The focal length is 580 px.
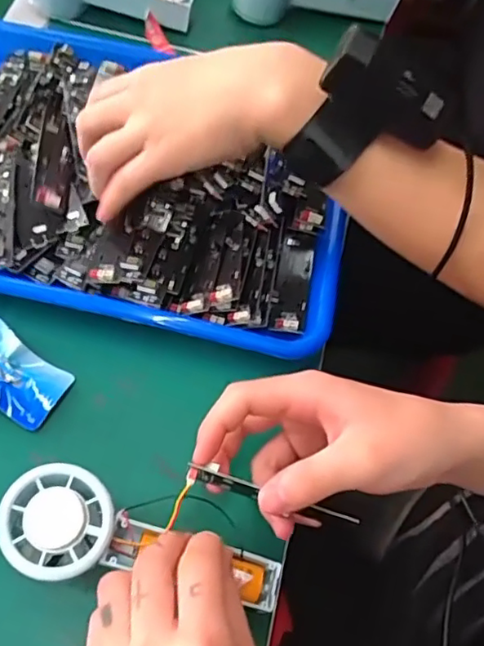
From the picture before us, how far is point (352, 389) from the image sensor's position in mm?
318

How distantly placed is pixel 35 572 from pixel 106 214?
232mm

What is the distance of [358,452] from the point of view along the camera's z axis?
0.932 feet

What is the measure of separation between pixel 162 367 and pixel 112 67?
0.269 m

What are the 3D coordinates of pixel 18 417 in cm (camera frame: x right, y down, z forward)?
(-14.3, 6.1, 35.5)

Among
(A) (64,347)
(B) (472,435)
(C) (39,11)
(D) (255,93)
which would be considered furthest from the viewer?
(C) (39,11)

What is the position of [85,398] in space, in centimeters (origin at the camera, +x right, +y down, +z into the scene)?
(-10.5, 5.2, 37.5)

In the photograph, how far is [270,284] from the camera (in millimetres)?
417

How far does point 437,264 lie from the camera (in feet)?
1.248

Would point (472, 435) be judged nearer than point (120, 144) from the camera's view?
Yes

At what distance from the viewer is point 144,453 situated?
359 millimetres

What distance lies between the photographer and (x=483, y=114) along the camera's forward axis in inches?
21.90

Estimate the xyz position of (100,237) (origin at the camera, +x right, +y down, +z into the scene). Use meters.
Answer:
(-0.101, -0.058, 0.409)

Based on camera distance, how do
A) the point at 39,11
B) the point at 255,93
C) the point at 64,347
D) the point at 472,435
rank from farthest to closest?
the point at 39,11
the point at 64,347
the point at 255,93
the point at 472,435

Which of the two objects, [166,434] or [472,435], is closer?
[472,435]

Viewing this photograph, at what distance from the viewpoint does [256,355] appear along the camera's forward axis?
0.380m

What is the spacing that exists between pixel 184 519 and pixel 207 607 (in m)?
0.084

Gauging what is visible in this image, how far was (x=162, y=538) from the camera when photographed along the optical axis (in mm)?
276

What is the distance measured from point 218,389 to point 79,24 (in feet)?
1.252

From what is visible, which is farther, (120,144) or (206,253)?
(206,253)

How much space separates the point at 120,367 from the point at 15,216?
0.436 feet

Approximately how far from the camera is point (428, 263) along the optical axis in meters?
0.384

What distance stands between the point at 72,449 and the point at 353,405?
0.177 meters
